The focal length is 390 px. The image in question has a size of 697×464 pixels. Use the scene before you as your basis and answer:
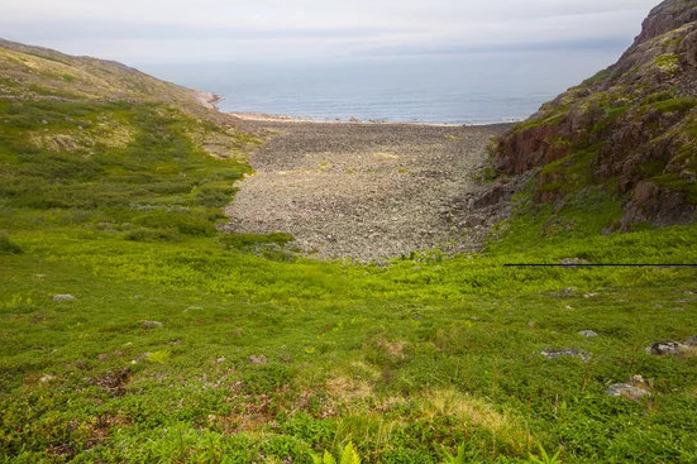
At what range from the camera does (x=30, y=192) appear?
3931cm

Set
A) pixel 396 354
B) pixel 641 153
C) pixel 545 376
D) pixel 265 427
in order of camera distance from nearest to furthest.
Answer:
pixel 265 427 < pixel 545 376 < pixel 396 354 < pixel 641 153

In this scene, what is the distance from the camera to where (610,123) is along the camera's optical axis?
34.1m

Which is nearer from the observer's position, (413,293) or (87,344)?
(87,344)

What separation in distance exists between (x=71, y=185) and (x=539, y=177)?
49.8m

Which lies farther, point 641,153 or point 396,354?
point 641,153

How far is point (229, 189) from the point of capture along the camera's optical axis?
51157 millimetres

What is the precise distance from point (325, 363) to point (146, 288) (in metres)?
13.8

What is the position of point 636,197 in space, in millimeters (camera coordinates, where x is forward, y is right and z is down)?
(22373, 16132, -1908)

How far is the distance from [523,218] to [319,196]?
2552 cm

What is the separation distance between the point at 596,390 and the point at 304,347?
7952 mm

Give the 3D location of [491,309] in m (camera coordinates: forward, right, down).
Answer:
(16.14, 5.81, 3.15)

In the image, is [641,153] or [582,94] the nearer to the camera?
[641,153]

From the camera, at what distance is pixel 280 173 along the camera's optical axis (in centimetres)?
6289

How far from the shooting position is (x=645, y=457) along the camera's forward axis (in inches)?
248

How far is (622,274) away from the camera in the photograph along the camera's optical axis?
17702 mm

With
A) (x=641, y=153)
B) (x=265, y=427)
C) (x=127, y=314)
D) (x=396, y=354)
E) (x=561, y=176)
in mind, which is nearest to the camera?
(x=265, y=427)

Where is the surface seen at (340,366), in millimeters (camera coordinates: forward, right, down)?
(10823, -217, 3693)

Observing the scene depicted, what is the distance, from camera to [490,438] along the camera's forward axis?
22.8ft

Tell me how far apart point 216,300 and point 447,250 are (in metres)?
17.4

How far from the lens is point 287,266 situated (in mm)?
26184

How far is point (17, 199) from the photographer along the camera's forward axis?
122ft

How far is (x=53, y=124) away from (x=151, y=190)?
93.6ft
